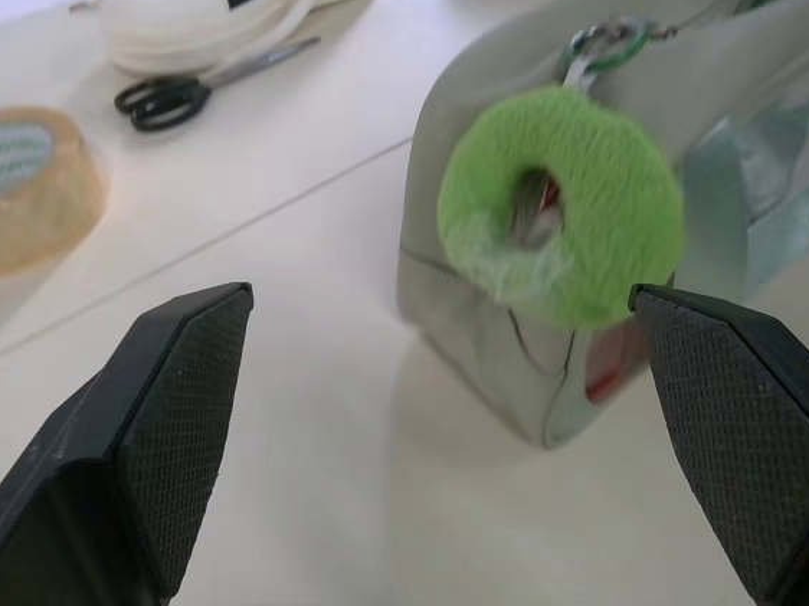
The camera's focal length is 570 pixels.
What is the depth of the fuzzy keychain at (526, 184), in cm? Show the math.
Physical span ≈ 6.1 cm
Endpoints: (439, 196), (668, 165)
Span in the image = √((668 - 439)² + (196 - 165)²) = 231 px
Distance from the camera = focal length × physical span / span in the image = 570 × 6.1 / 231 = 15.1 cm
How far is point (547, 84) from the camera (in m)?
0.17
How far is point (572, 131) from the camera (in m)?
0.14
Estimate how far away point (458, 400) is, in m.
0.25
